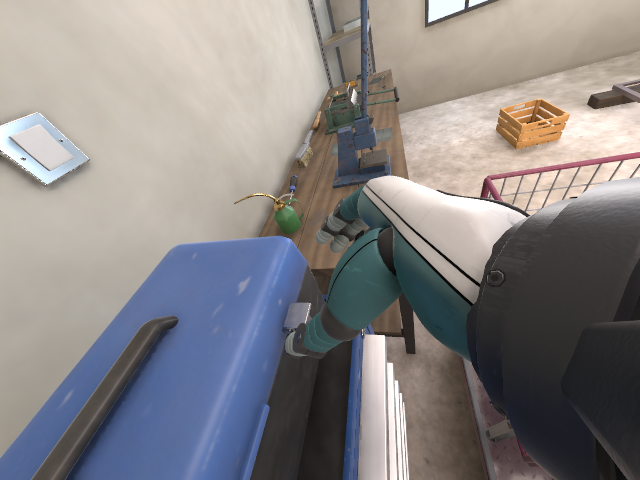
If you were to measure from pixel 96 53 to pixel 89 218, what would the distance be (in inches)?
13.10

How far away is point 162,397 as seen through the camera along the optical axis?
6.90 inches

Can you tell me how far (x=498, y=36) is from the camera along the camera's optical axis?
8.046ft

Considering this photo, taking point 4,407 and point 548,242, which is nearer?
point 548,242

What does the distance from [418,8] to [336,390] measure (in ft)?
11.648

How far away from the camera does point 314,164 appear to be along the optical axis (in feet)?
3.711

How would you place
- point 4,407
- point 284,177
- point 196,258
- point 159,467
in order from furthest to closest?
1. point 284,177
2. point 4,407
3. point 196,258
4. point 159,467

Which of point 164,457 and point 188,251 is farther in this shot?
point 188,251

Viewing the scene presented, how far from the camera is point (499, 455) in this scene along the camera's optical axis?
2.419ft

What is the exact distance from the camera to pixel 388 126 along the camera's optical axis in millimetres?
1162

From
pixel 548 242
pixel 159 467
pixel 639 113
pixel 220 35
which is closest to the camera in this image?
pixel 548 242

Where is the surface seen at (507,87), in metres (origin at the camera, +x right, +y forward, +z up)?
(2.268, 2.720, 1.845)

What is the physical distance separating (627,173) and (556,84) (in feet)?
5.528

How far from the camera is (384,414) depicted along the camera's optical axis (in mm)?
292

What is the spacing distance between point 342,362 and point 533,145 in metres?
2.545

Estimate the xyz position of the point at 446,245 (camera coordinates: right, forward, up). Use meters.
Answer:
(0.035, 0.062, -0.002)

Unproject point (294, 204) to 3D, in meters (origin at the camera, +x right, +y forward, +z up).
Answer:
(-0.106, 0.937, 0.148)

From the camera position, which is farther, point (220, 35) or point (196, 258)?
point (220, 35)

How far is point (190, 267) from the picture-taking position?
28.0 centimetres

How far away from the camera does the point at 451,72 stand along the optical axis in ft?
8.993

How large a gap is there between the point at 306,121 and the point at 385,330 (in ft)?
4.510

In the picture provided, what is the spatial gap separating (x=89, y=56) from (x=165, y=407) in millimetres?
641

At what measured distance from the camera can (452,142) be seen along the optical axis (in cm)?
229.5
